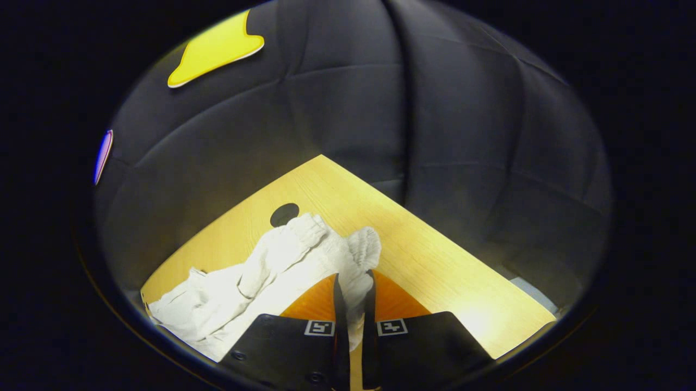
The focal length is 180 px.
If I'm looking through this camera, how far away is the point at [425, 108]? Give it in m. 0.293 m
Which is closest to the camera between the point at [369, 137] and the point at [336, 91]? the point at [336, 91]
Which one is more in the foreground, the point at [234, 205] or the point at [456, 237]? the point at [234, 205]
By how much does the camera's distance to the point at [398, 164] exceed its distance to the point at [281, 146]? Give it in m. 0.111 m
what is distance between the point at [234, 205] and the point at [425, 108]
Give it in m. 0.488 m
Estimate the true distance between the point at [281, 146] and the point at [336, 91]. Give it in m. 0.173 m
